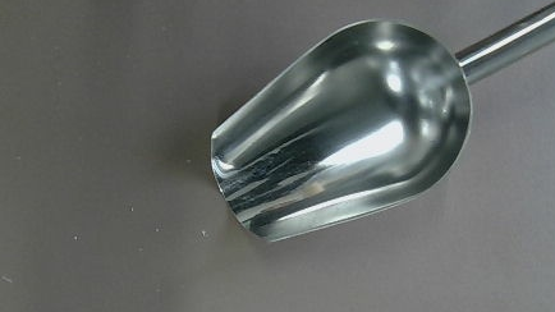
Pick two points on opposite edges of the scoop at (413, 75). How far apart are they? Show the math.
True size ≈ 8.0 cm
Edges: (368, 21), (466, 138)
Size in the image = sqrt((466 - 368)^2 + (138 - 21)^2) = 153 px
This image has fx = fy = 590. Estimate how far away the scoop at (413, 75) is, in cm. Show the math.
Depth = focal length * true size / size in the image = 590 * 8.0 / 153 = 30.8 cm
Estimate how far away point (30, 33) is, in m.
0.341
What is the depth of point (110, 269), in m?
0.350
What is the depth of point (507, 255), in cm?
35.9
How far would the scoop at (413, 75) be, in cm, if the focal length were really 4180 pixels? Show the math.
Depth = focal length * true size / size in the image = 4180 * 8.0 / 153 = 218.6 cm
